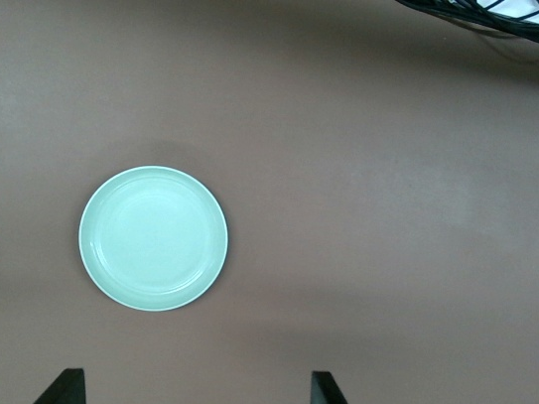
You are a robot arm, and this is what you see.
Question: Figure out whether the green plate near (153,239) lies left or right of the hand. Answer in a sentence.
Answer: The side of the gripper that the green plate is on is the left.

Question: How far does the hand need to go straight ahead to be even with the green plate, in inches? Answer in a sentence.
Answer: The approach-axis offset between the TCP and the green plate is 15.0 inches.

